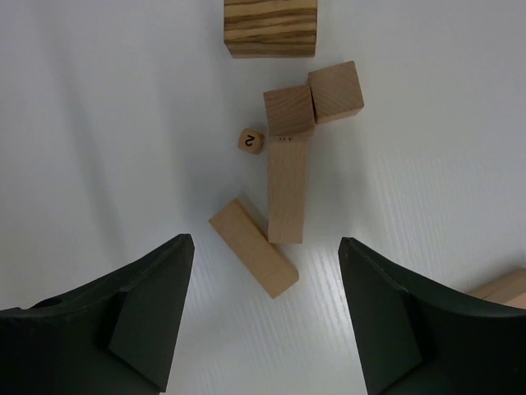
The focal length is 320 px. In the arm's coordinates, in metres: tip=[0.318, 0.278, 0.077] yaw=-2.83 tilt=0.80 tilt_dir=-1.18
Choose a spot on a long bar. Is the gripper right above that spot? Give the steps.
Long bar: pixel (288, 188)
Where the gripper would land: (273, 227)
Error right in the picture ≈ 0.010 m
Error up in the picture ≈ 0.026 m
Picture right, in the arm's axes = (cos(yaw), sin(yaw)) = (cos(-2.83), sin(-2.83)) = (-0.952, -0.307)
Picture up, in the arm's axes = (-sin(yaw), cos(yaw)) = (0.307, -0.952)
Move = error right * picture right + error up * picture up = 0.010 * (-0.952, -0.307) + 0.026 * (0.307, -0.952) = (-0.002, -0.028) m
Target = tip + move = (0.318, 0.278) + (-0.002, -0.028) = (0.316, 0.250) m
Length of the move = sqrt((-0.002)^2 + (-0.028)^2) = 0.028 m
Lined up (within 0.02 m)? 0.028 >= 0.02, so no
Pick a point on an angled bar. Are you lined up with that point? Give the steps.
Angled bar: pixel (252, 247)
Where the gripper would land: (273, 227)
Error right in the picture ≈ -0.014 m
Error up in the picture ≈ -0.015 m
Picture right, in the arm's axes = (cos(yaw), sin(yaw)) = (cos(-2.83), sin(-2.83)) = (-0.952, -0.307)
Picture up, in the arm's axes = (-sin(yaw), cos(yaw)) = (0.307, -0.952)
Move = error right * picture right + error up * picture up = -0.014 * (-0.952, -0.307) + (-0.015) * (0.307, -0.952) = (0.009, 0.019) m
Target = tip + move = (0.318, 0.278) + (0.009, 0.019) = (0.327, 0.297) m
Length of the move = sqrt(0.009^2 + 0.019^2) = 0.021 m
Lined up (within 0.02 m)? 0.021 >= 0.02, so no
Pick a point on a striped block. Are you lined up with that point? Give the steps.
Striped block: pixel (269, 29)
Where the gripper would land: (273, 227)
Error right in the picture ≈ 0.000 m
Error up in the picture ≈ 0.126 m
Picture right, in the arm's axes = (cos(yaw), sin(yaw)) = (cos(-2.83), sin(-2.83)) = (-0.952, -0.307)
Picture up, in the arm's axes = (-sin(yaw), cos(yaw)) = (0.307, -0.952)
Move = error right * picture right + error up * picture up = 0.000 * (-0.952, -0.307) + 0.126 * (0.307, -0.952) = (0.039, -0.120) m
Target = tip + move = (0.318, 0.278) + (0.039, -0.120) = (0.357, 0.158) m
Length of the move = sqrt(0.039^2 + (-0.120)^2) = 0.126 m
Lined up (within 0.02 m)? 0.126 >= 0.02, so no
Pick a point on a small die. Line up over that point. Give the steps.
Small die: pixel (252, 141)
Where the gripper would land: (273, 227)
Error right in the picture ≈ -0.014 m
Error up in the picture ≈ 0.058 m
Picture right, in the arm's axes = (cos(yaw), sin(yaw)) = (cos(-2.83), sin(-2.83)) = (-0.952, -0.307)
Picture up, in the arm's axes = (-sin(yaw), cos(yaw)) = (0.307, -0.952)
Move = error right * picture right + error up * picture up = -0.014 * (-0.952, -0.307) + 0.058 * (0.307, -0.952) = (0.031, -0.051) m
Target = tip + move = (0.318, 0.278) + (0.031, -0.051) = (0.349, 0.227) m
Length of the move = sqrt(0.031^2 + (-0.051)^2) = 0.060 m
Lined up before moving (within 0.02 m)? 0.060 >= 0.02, so no
